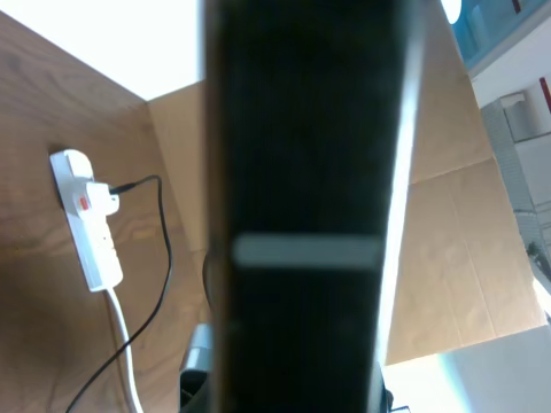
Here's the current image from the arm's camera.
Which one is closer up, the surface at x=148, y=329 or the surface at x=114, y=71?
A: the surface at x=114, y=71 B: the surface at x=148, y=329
B
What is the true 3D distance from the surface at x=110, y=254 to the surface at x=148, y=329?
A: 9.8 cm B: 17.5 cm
B
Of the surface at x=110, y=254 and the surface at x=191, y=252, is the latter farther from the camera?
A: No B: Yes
B
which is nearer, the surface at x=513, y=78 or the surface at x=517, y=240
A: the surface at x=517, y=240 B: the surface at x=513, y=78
A
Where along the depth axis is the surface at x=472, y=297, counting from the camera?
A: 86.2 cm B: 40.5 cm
A
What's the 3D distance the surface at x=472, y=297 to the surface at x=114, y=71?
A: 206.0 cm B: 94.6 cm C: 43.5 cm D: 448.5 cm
B
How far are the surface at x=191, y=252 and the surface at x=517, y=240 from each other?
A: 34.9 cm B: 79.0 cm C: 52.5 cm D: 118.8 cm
B
